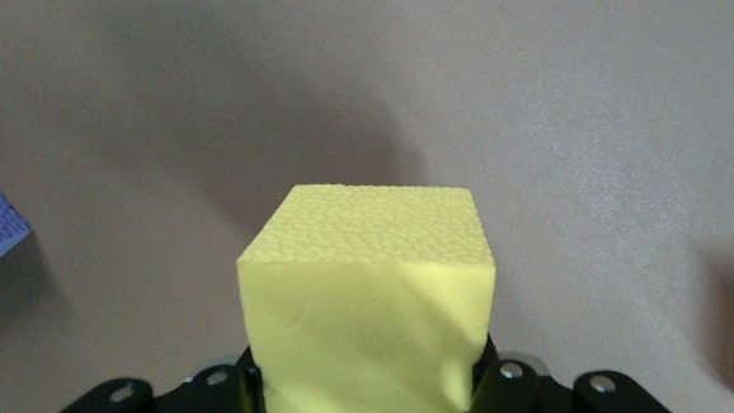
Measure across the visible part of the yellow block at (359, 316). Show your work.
Physical size ≈ 5.7 cm
Edge pixels: (245, 316), (489, 316)
Apparent size = 489 − 245 = 244 px
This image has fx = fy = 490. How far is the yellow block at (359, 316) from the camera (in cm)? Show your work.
Distance from the camera = focal length × physical size / apparent size = 490 × 5.7 / 244 = 11.4 cm
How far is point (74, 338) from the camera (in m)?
0.24
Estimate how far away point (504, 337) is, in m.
0.23
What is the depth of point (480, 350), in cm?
12.3
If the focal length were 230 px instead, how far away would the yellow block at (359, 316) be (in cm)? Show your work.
Distance from the camera = focal length × physical size / apparent size = 230 × 5.7 / 244 = 5.4 cm
